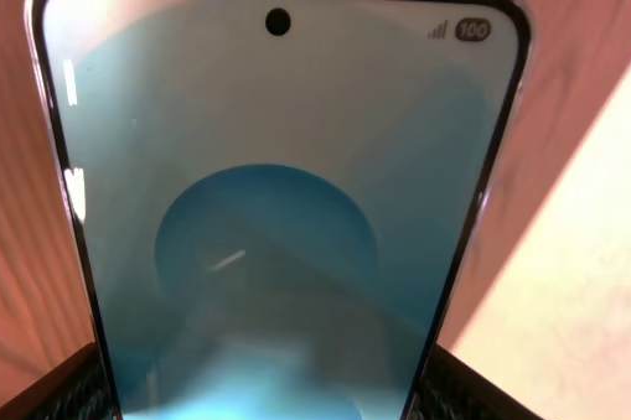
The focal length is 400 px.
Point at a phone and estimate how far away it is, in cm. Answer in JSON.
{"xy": [278, 128], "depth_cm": 6.2}
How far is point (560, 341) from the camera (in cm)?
50.1
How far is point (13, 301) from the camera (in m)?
0.241
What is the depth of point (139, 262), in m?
0.075
